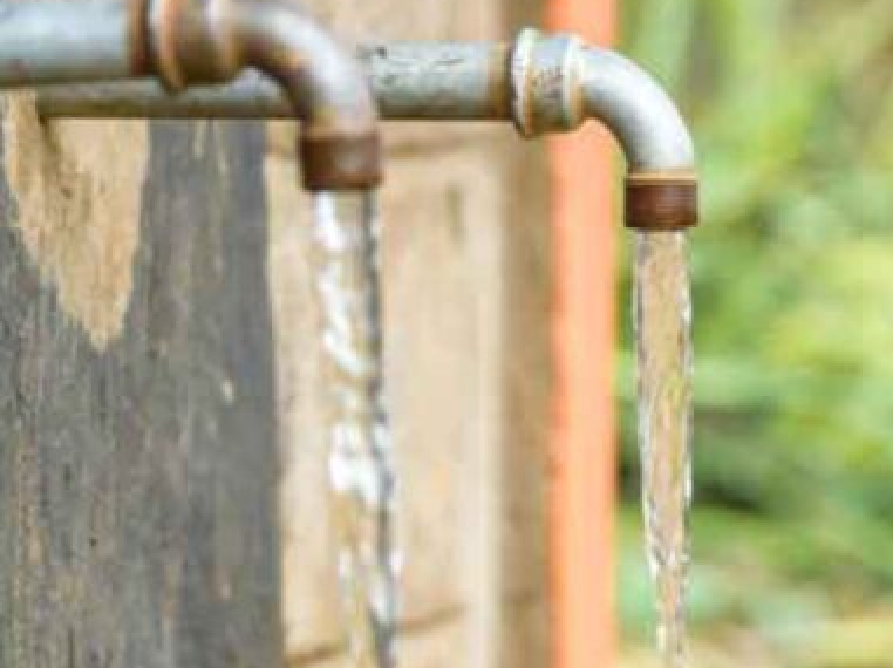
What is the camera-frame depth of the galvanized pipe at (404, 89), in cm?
177.5
